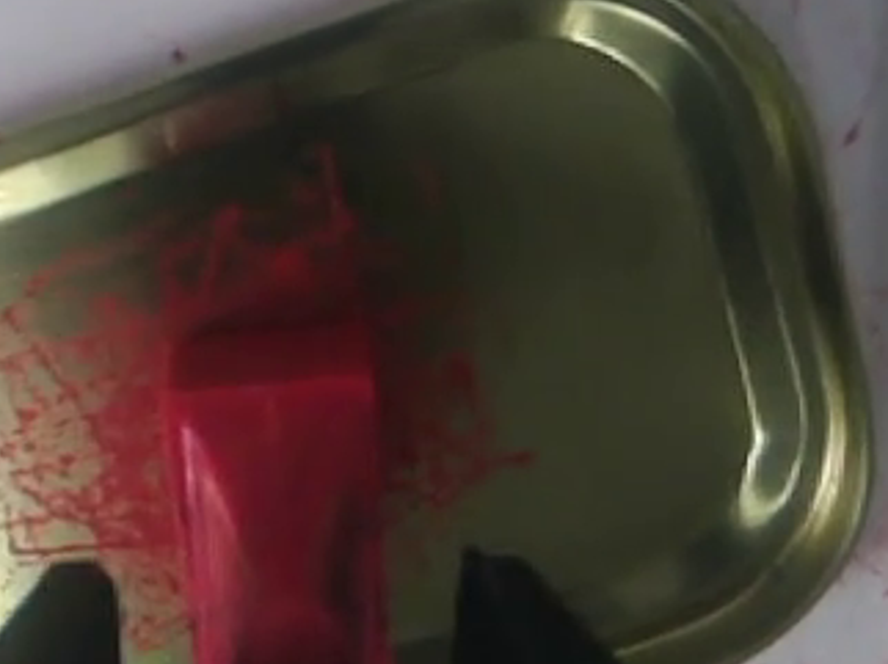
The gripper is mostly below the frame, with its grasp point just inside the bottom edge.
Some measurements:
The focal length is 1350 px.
In the photo, does the gold tray near (630,249) appear to the left of the hand?
No.
wrist cam: the red stamp near (271,442) above or below the jaws' center line, how far
Give it in inches. Leave out the unit. Use signs: + is down.
-0.5
Compute the depth of the gold tray near (630,249) in camera coordinates. Give it in inches. Leave out the unit.
5.9
How far forward must the end effector still travel before its fingertips come level with the red stamp near (271,442)? Give it in inches. Leave out the unit.
0.7
